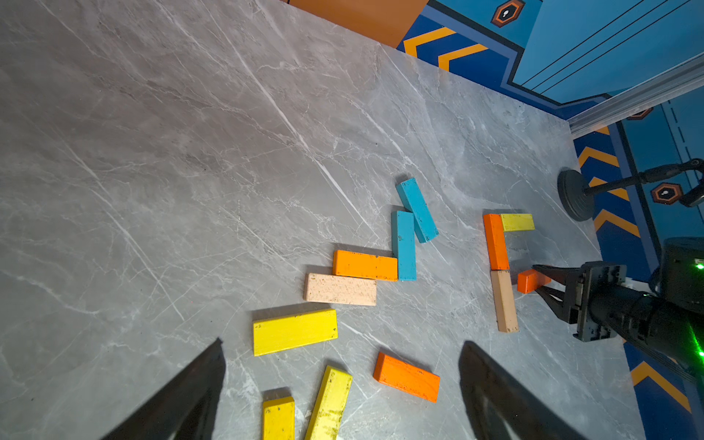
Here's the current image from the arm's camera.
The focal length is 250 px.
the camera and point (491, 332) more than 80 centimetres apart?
No

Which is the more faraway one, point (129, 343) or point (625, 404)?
Point (625, 404)

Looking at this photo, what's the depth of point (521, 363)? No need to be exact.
About 40 centimetres

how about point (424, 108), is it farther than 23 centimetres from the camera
Yes

